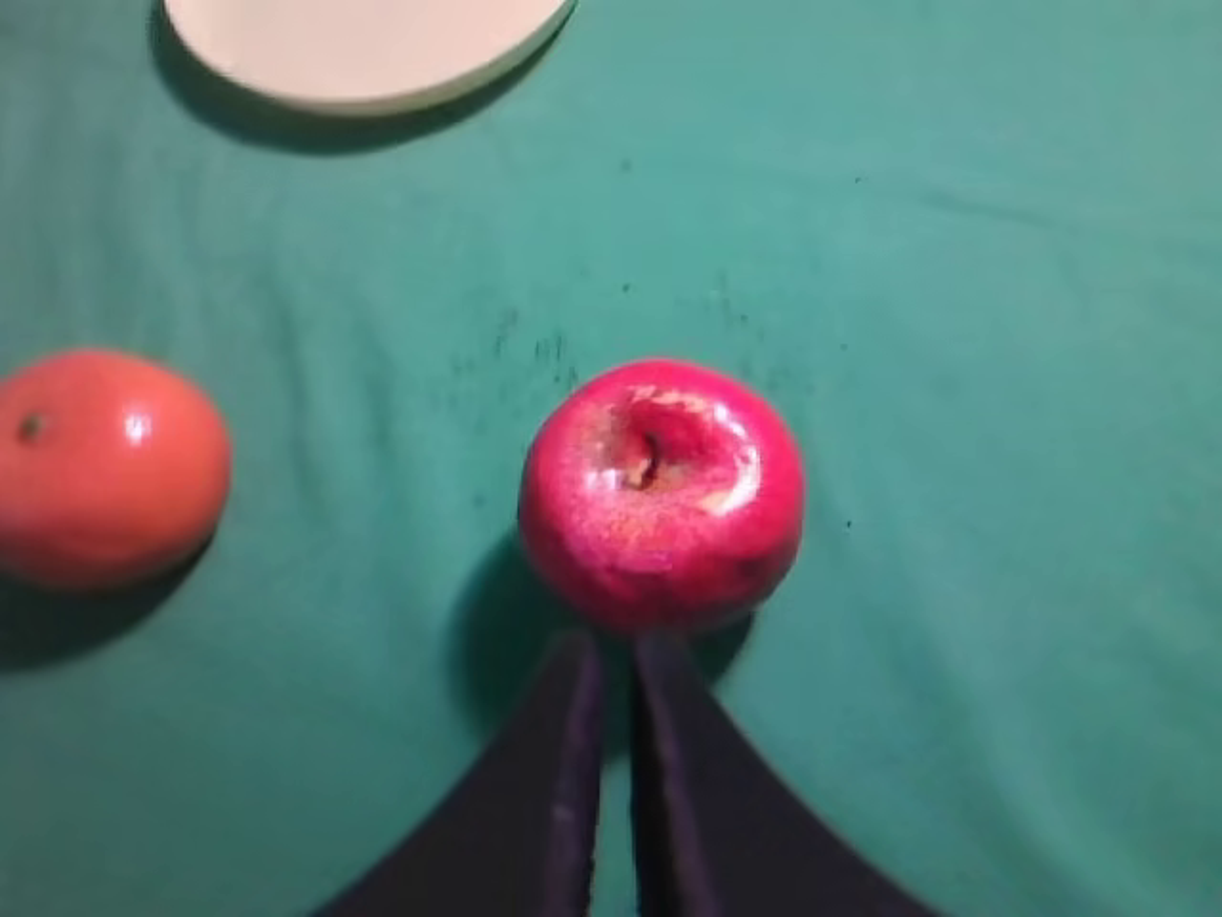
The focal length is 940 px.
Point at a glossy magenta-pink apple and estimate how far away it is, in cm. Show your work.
Position in the image: (663, 495)
Opposite edges: (522, 495), (804, 495)
Span in the image = 804 − 522 = 282 px
True span ≈ 7.2 cm
Distance from the camera = focal length × true span ÷ span in the image = 940 × 7.2 ÷ 282 = 24.0 cm
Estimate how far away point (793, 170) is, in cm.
34.6
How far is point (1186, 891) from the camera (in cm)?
24.5
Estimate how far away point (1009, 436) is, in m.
0.30
